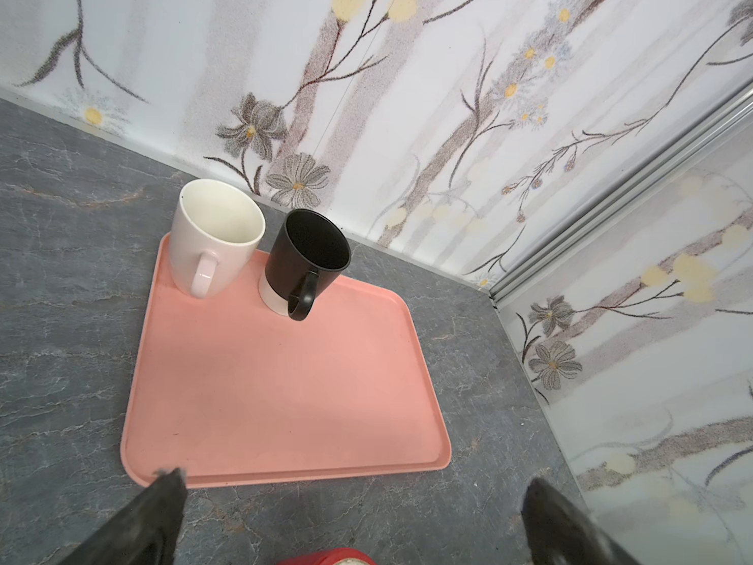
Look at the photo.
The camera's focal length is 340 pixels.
Of the pale pink mug at (217, 221) and the pink tray at (265, 399), which one is closer to the gripper's fingertips?
the pink tray
From the pink tray at (265, 399) to the black mug at (295, 264): what is the 3D move in camera-relative left/right, up/down and forward/back? Round it.
right by 1 in / up by 5 in / forward by 0 in
